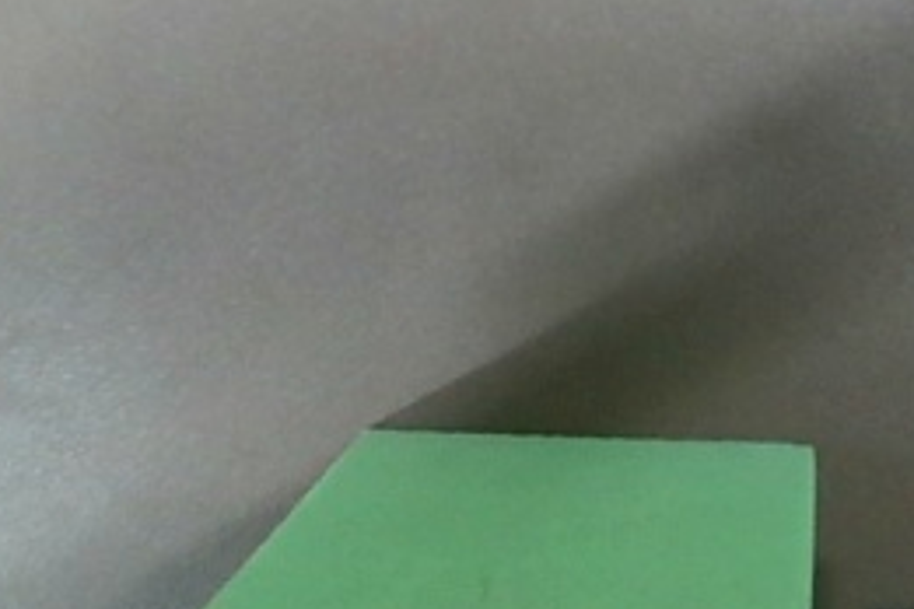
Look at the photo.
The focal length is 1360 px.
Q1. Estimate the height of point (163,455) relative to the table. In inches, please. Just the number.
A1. 0

